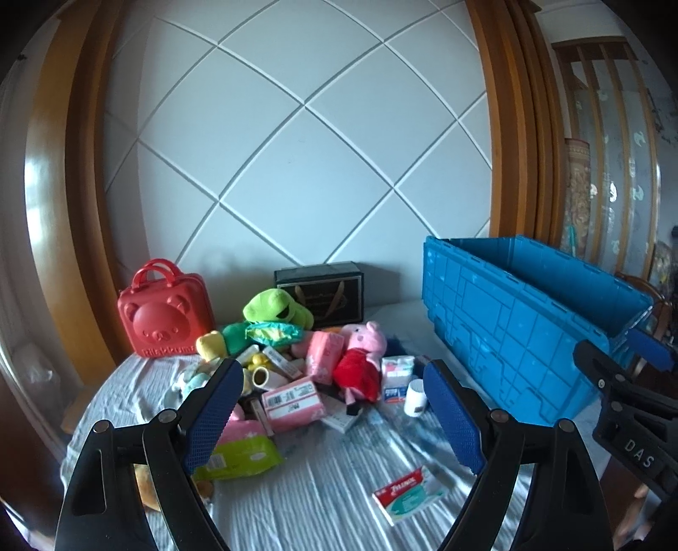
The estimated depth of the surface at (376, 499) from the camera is 31.8 cm.
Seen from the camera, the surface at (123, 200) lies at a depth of 66.9 cm.
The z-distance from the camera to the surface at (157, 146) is 63.6 cm.
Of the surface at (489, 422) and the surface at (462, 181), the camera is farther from the surface at (462, 181).
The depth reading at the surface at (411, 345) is 74.0 cm.
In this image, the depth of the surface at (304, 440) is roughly 46.2 cm.
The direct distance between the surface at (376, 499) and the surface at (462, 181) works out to 106.6 cm.
